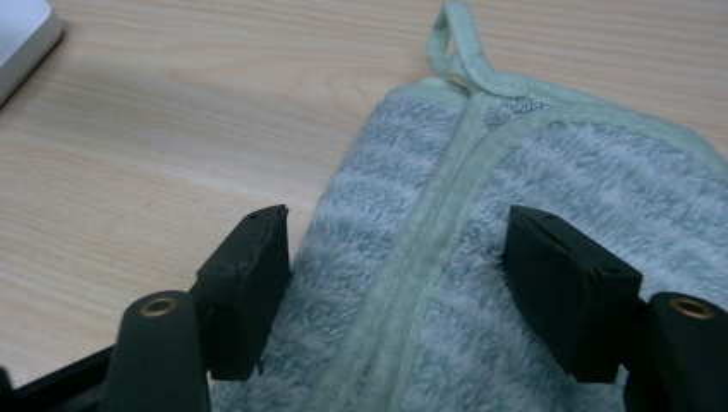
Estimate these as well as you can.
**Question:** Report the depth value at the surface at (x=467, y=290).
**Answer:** Close to 9.5 centimeters.

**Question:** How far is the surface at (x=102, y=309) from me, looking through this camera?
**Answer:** Roughly 11.7 centimeters.

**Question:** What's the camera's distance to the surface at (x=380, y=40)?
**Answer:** Approximately 18.6 centimeters.

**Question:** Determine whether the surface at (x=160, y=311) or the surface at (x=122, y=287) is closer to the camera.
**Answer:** The surface at (x=160, y=311) is in front.

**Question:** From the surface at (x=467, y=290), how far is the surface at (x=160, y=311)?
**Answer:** About 6.9 centimeters apart.

